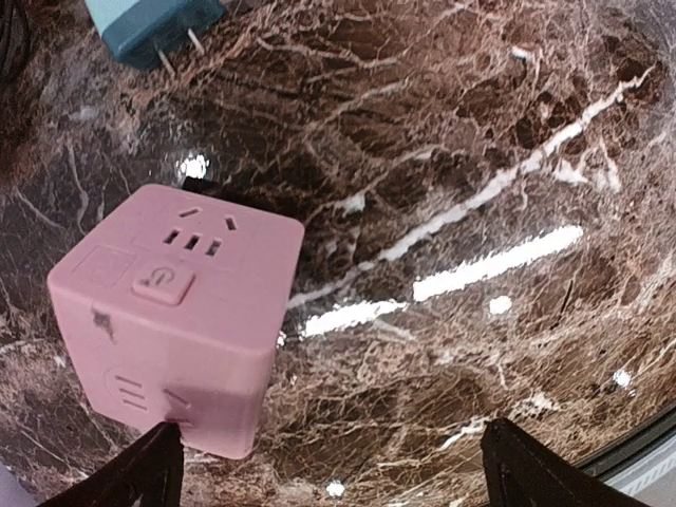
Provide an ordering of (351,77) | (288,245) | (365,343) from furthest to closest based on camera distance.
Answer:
(365,343), (351,77), (288,245)

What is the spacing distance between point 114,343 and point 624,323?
232mm

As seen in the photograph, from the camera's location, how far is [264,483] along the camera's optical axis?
0.181m

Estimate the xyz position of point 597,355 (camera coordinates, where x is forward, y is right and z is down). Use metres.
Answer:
(0.159, 0.150, 0.056)

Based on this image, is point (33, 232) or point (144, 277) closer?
point (144, 277)

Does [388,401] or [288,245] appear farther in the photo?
[388,401]

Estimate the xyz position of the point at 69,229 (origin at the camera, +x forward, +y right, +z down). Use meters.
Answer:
(0.137, -0.120, -0.012)

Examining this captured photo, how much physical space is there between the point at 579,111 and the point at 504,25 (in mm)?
50

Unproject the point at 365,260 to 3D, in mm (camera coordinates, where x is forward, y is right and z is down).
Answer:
(142, 15, 2)

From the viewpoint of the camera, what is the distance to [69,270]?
0.236ft

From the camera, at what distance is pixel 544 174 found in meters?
0.132

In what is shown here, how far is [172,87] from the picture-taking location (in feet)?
0.399

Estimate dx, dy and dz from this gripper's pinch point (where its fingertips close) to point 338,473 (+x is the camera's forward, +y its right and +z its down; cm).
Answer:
(8.5, 0.3, 6.8)

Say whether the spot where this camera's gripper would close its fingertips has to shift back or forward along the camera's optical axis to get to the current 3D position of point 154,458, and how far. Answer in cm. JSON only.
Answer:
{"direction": "back", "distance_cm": 1.9}

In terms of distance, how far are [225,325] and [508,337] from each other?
13.5cm

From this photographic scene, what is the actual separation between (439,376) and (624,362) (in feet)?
0.418

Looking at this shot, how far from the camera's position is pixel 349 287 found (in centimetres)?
14.5

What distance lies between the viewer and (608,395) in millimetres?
169

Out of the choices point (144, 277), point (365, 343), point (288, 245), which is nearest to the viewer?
point (144, 277)

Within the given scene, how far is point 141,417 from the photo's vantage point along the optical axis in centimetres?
9.0

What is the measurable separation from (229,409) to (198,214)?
0.057 metres

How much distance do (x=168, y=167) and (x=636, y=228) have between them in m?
0.222

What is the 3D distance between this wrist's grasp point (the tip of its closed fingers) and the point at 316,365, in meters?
0.064

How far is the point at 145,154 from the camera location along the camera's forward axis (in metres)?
0.129

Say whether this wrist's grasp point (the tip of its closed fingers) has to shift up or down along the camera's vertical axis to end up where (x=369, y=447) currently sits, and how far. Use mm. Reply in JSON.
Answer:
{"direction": "down", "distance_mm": 47}

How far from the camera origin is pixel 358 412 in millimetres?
164

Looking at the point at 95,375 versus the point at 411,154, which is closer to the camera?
the point at 95,375
